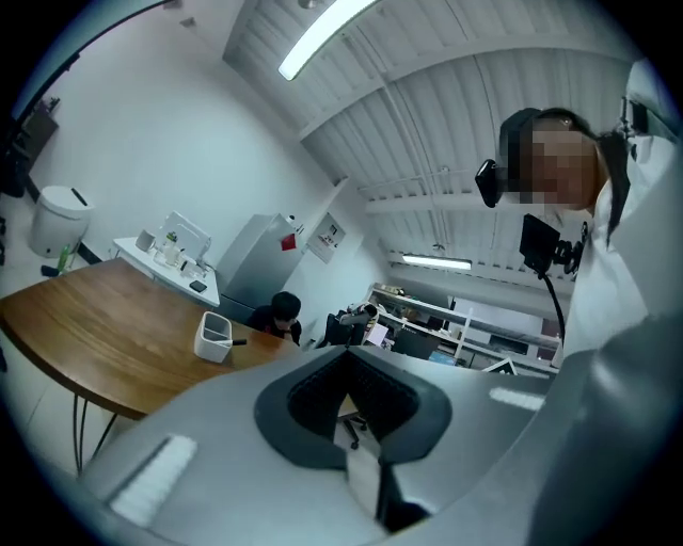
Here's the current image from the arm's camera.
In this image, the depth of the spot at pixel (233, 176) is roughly 1.44 m.
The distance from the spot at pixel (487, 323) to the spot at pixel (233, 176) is 4.07 m.
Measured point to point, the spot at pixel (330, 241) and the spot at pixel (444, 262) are 1.85 m apart.
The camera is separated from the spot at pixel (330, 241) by 2.32 m.
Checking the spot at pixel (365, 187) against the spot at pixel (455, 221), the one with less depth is the spot at pixel (455, 221).
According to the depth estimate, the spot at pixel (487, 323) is 2.01 m from the camera.
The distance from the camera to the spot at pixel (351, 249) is 2.67 m.
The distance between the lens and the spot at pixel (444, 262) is 2.36 m.
